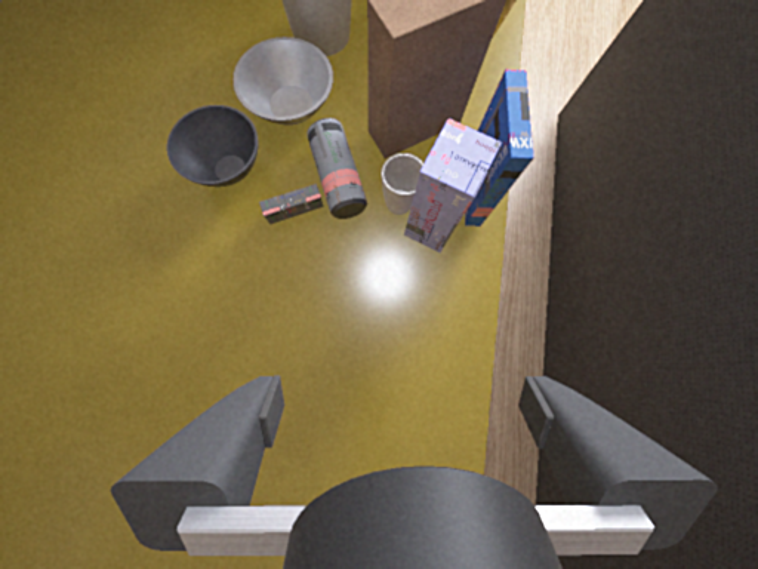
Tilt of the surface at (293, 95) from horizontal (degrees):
0 deg
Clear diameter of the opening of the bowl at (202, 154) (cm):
11.2 cm
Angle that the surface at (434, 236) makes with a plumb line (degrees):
0 deg
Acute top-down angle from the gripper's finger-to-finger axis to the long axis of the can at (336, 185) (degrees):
72 deg
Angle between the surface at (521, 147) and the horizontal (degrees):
0 deg
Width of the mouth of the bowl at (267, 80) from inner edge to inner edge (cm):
12.9 cm
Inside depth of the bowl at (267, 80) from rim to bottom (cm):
5.2 cm
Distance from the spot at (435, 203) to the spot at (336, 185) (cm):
15.0 cm
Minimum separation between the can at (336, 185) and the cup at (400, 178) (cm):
2.4 cm
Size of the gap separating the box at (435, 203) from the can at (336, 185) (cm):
6.2 cm
